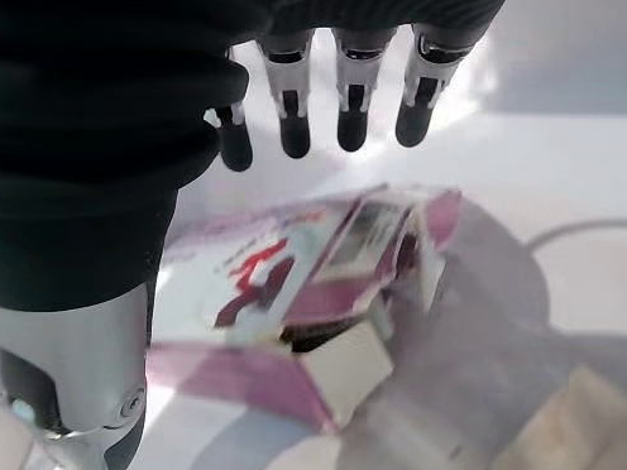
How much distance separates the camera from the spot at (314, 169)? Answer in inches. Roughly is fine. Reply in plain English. The camera is 9 inches from the spot at (314, 169).
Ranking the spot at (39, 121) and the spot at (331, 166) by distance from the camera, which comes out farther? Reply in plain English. My answer is the spot at (331, 166).
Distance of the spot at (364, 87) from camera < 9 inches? yes
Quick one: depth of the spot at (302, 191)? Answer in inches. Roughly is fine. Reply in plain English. It's about 9 inches away.
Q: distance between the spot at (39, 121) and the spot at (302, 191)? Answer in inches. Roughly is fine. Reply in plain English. 7 inches or so.
